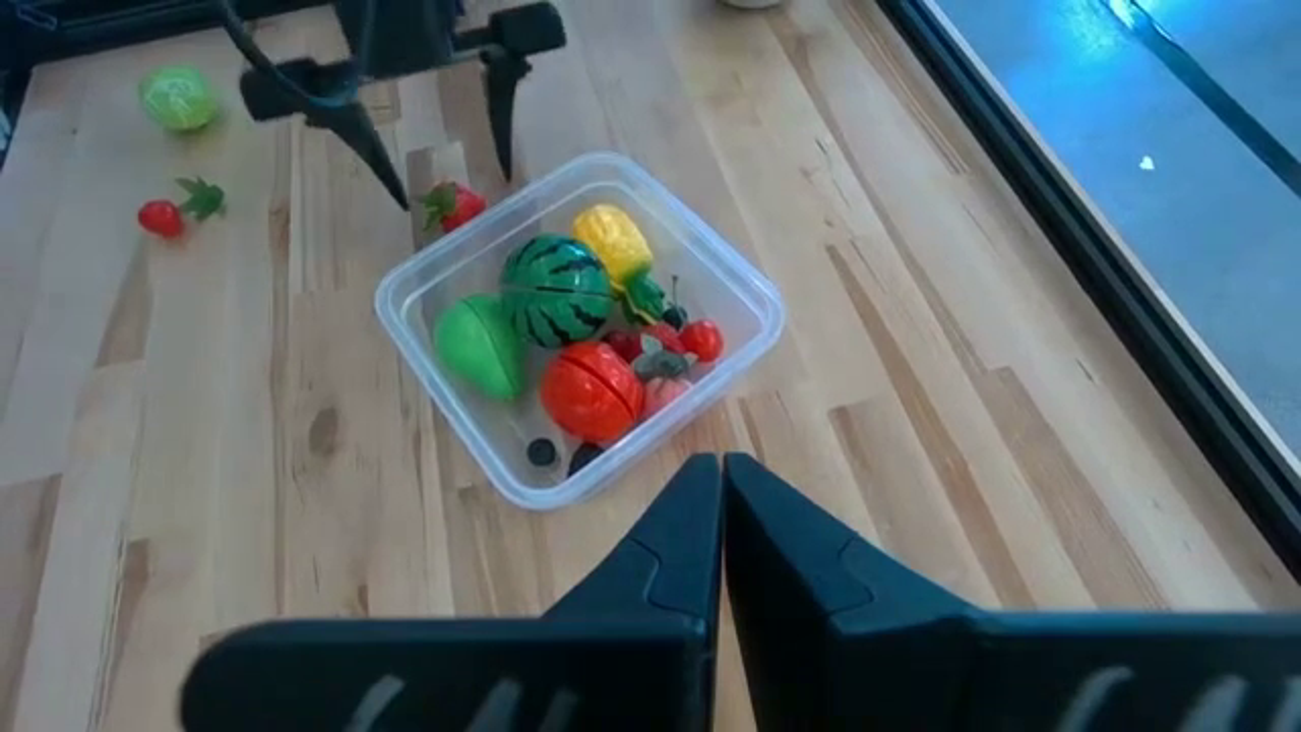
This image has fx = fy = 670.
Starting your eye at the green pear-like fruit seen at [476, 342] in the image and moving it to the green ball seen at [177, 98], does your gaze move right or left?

left

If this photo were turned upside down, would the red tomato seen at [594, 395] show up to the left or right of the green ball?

left

